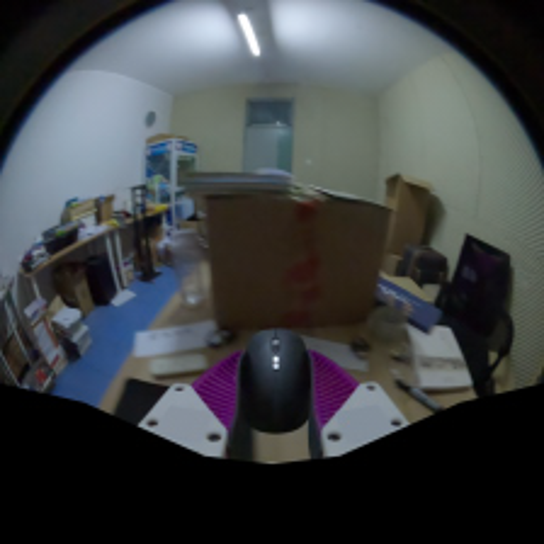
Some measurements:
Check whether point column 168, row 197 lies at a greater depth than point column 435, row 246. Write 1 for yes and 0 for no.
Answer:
1
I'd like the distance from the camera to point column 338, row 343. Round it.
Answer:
0.5 m.
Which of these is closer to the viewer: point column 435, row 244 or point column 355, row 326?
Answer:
Point column 355, row 326.
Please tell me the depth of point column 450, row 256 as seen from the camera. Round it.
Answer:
1.4 m.
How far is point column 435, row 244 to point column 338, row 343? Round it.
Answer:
1.9 m.
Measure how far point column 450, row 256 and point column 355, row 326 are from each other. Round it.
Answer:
1.7 m.
